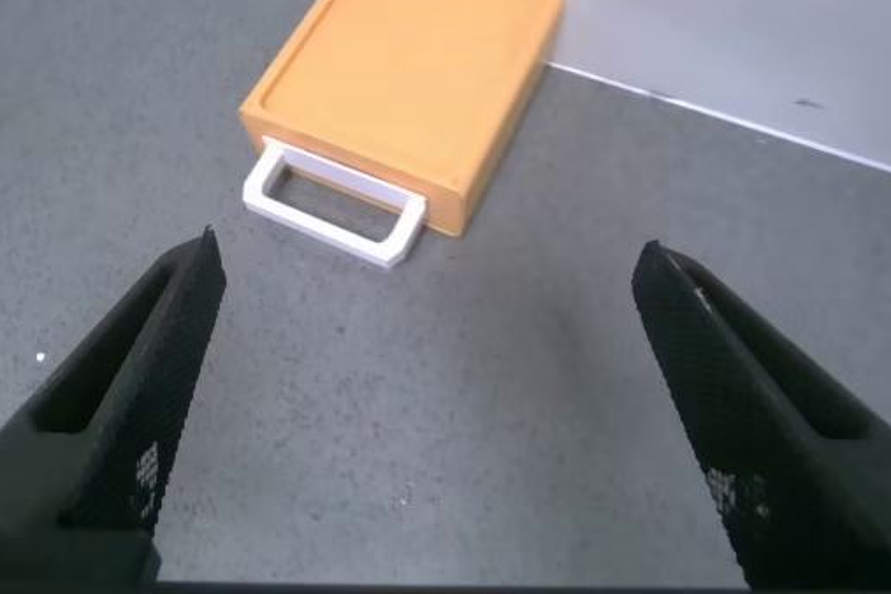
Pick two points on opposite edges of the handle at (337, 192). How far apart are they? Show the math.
Actual span ≈ 6.3 cm
Opposite edges: (319, 238), (348, 167)
Span in pixels = √((348 − 319)² + (238 − 167)²) = 77 px
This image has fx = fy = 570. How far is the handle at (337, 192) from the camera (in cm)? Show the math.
Depth = focal length × actual span / span in pixels = 570 × 6.3 / 77 = 46.6 cm
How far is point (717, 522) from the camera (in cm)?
38.1
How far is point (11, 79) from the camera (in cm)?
59.9
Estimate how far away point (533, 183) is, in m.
0.493
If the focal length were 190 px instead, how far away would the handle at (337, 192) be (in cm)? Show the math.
Depth = focal length × actual span / span in pixels = 190 × 6.3 / 77 = 15.5 cm
